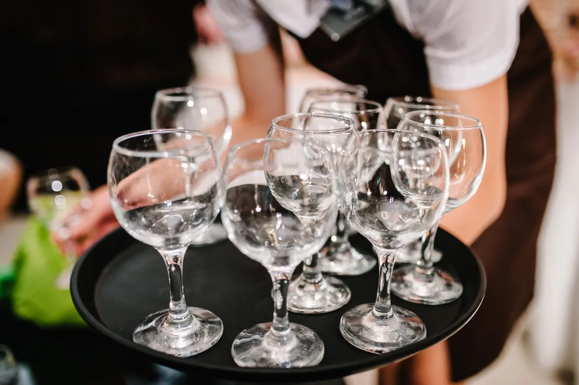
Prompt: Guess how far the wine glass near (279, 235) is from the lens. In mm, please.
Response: 584 millimeters.

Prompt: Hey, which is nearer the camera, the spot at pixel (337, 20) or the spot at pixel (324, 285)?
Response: The spot at pixel (324, 285).

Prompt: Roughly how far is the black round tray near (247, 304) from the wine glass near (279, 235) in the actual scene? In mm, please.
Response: 89 millimeters.

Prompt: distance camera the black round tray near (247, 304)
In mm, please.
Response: 643 millimeters.

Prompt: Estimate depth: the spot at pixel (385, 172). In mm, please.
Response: 622 millimeters.

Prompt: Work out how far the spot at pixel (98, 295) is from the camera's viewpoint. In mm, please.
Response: 653 millimeters.

